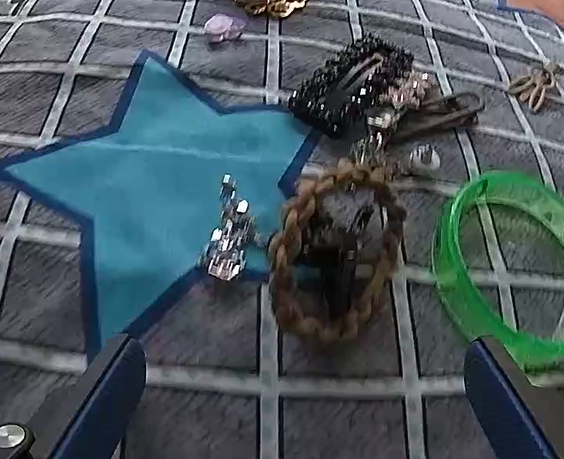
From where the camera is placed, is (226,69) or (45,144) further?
(226,69)

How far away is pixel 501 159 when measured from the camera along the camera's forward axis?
0.197m

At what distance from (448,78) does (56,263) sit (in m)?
0.196

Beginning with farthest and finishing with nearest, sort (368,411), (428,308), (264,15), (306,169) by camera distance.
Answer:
1. (264,15)
2. (306,169)
3. (428,308)
4. (368,411)

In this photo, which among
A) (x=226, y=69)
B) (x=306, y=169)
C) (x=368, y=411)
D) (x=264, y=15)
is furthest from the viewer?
(x=264, y=15)

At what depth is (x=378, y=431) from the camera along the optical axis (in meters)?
0.127

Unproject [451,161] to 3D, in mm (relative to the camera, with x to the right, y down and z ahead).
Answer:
(71, -28, 189)

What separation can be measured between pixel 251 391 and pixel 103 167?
91mm

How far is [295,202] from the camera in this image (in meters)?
0.132

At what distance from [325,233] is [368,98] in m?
0.076

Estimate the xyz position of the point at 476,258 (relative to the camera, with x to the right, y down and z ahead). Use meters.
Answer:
(0.072, 0.011, 0.165)

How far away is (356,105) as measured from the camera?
0.187 metres

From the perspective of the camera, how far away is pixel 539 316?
157mm

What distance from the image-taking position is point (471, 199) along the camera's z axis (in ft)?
0.560

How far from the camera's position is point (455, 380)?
5.47 inches

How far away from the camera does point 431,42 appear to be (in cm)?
23.6

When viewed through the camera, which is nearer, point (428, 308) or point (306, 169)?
point (428, 308)

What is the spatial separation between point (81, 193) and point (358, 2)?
0.186 m

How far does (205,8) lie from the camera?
0.219 meters

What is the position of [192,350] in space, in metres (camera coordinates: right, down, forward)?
(-0.026, 0.035, 0.132)

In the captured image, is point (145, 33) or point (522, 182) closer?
point (522, 182)

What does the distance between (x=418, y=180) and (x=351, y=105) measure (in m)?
0.041

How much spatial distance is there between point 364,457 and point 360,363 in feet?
0.094
